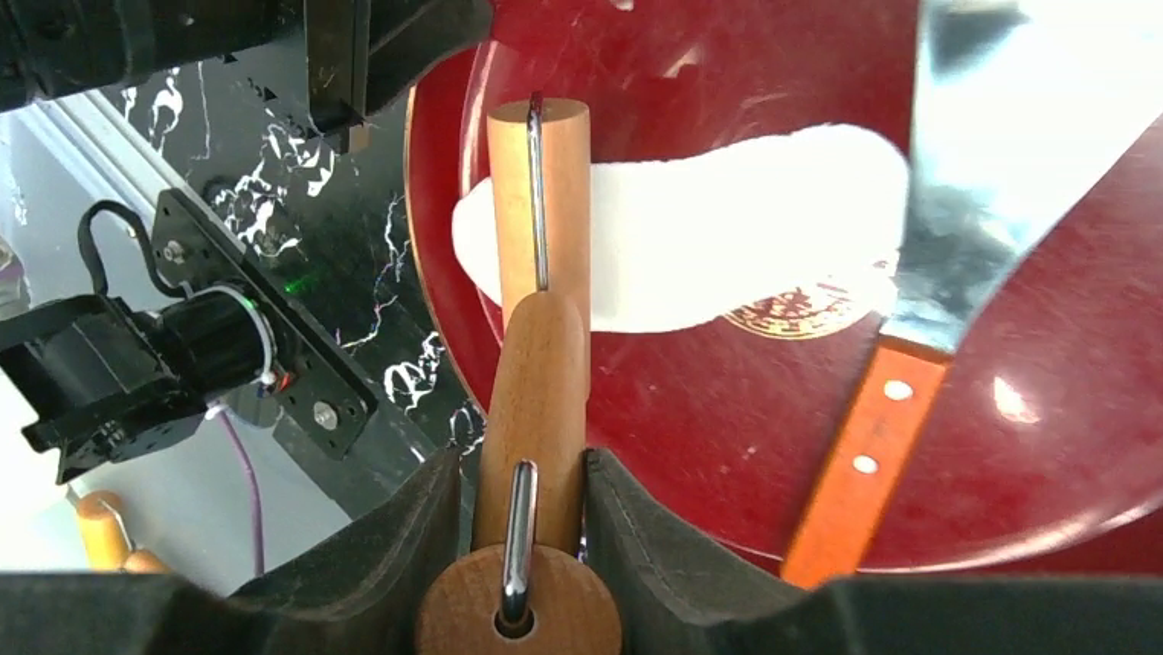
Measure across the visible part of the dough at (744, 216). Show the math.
True size ≈ 5.6 cm
Opposite edges: (733, 145), (758, 299)
Apparent size = √((758 − 733)² + (299 − 145)²) = 156 px
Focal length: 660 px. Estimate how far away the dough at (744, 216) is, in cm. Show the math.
Distance from the camera = focal length × true size ÷ apparent size = 660 × 5.6 ÷ 156 = 23.7 cm
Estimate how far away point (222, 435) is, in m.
0.520
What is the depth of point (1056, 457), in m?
0.216
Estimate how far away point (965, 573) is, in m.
0.249
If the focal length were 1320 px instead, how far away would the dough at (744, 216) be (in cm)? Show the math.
Distance from the camera = focal length × true size ÷ apparent size = 1320 × 5.6 ÷ 156 = 47.4 cm
